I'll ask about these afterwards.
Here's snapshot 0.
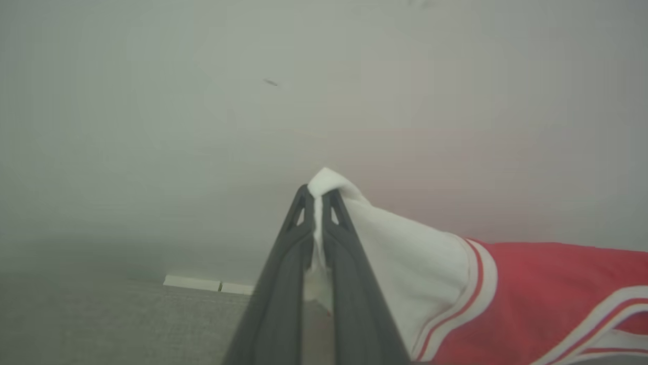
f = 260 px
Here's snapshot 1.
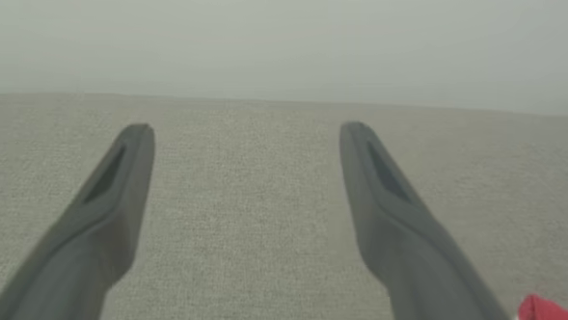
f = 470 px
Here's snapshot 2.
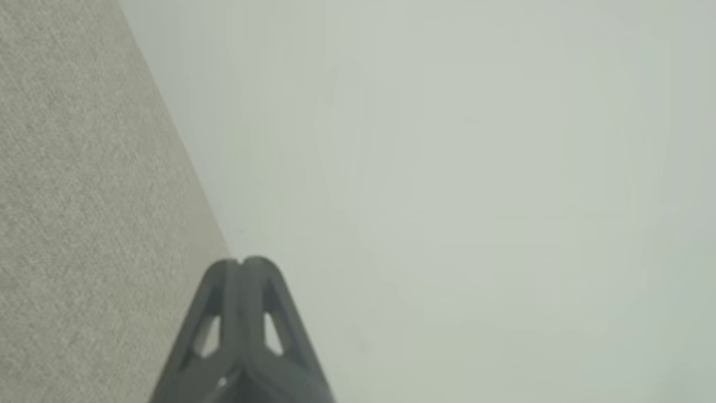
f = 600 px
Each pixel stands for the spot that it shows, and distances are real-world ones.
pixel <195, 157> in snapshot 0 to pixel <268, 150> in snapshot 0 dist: 9.0 cm.
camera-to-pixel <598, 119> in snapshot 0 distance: 25.8 cm.
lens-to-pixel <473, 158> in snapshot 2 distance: 68.2 cm.
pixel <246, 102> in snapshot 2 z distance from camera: 61.7 cm.
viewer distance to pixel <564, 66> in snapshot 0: 23.1 cm.
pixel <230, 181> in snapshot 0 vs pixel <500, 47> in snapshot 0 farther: Pixel <230, 181> in snapshot 0.
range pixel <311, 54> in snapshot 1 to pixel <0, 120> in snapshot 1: 38.8 cm.
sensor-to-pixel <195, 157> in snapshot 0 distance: 30.3 cm.
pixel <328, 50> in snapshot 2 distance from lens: 59.8 cm.
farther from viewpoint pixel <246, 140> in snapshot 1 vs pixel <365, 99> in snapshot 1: Pixel <365, 99> in snapshot 1.
